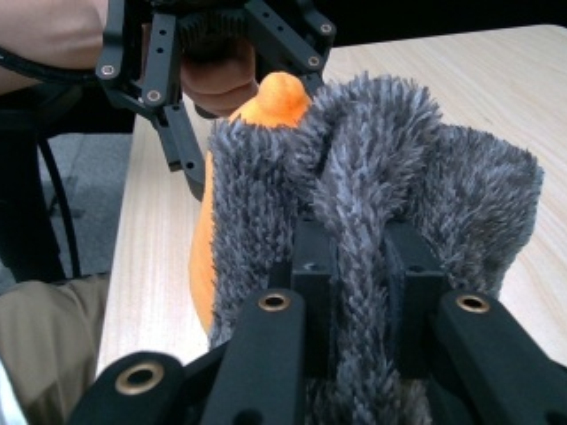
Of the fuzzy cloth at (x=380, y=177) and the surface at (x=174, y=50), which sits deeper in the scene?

the surface at (x=174, y=50)

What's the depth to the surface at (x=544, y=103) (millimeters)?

388 mm

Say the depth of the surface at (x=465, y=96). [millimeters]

408 mm

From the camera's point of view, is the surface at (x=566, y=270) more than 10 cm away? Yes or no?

yes

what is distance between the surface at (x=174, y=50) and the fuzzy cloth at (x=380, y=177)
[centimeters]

13.3 cm

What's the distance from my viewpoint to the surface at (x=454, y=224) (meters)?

0.090 m

